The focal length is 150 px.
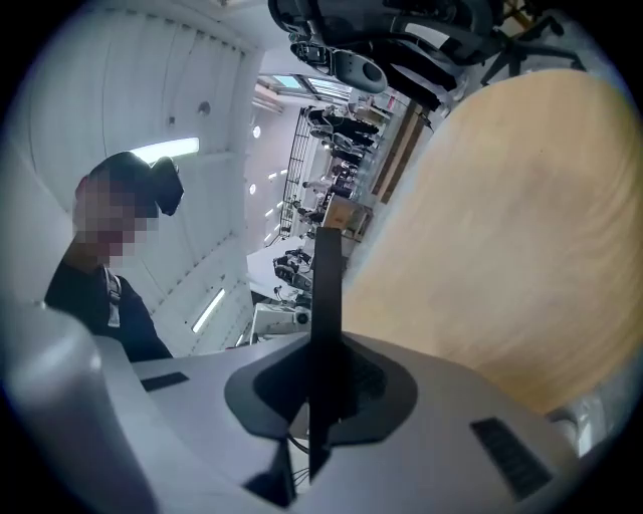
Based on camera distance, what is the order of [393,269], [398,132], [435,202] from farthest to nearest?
[398,132]
[393,269]
[435,202]

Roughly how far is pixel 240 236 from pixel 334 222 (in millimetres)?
2288

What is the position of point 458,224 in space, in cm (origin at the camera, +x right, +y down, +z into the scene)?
(17.9, -4.6, 16.3)

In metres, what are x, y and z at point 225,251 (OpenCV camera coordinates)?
(-2.187, -0.155, 2.960)

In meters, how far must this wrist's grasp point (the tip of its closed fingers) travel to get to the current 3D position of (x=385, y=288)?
0.26

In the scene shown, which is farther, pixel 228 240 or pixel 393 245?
pixel 228 240

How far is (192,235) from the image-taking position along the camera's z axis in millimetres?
2009

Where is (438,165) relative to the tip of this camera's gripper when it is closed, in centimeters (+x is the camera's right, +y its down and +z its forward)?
(22.2, -23.2, 11.6)

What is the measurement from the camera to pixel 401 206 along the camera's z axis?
0.35 meters

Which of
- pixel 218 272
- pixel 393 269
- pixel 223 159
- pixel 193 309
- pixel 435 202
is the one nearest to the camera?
pixel 435 202

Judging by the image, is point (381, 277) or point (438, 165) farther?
point (381, 277)

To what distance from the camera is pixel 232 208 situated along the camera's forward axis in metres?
2.77

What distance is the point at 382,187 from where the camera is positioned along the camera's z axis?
1.83 meters

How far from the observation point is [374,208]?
2.31 m

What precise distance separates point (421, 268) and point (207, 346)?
4.88 meters

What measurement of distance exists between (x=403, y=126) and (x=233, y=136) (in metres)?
2.58

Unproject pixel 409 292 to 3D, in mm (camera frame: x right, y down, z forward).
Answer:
(143, 58, 238)

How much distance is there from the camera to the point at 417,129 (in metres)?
1.16

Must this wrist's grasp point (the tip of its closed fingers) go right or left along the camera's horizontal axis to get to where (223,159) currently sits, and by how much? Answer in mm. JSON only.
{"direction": "left", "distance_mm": 1615}

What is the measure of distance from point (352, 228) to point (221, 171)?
8.195ft

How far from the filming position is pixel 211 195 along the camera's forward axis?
2116 millimetres

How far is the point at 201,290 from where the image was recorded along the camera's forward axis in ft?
8.40

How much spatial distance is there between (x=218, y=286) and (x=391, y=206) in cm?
385.5

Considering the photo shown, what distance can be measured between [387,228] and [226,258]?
3.68 meters

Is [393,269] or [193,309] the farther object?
[193,309]

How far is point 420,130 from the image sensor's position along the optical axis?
1.16 meters

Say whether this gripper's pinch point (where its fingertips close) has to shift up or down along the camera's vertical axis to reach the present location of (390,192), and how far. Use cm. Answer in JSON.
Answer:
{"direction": "up", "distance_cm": 86.0}
